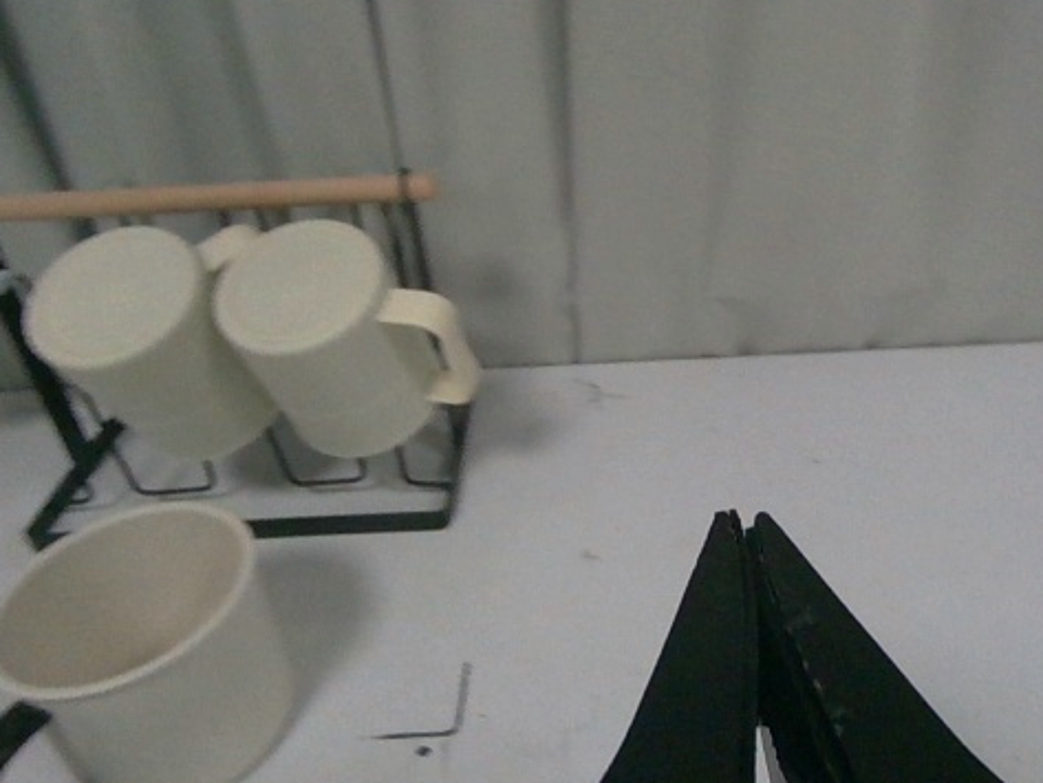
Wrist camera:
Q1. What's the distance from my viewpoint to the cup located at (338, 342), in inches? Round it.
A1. It's roughly 15 in from the lens.

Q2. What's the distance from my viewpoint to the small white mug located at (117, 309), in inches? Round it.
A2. It's roughly 15 in from the lens.

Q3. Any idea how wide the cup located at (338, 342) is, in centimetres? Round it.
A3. roughly 8 cm

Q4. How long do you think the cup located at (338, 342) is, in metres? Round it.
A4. 0.12 m, roughly.

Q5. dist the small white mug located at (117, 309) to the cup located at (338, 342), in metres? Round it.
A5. Somewhere around 0.10 m.

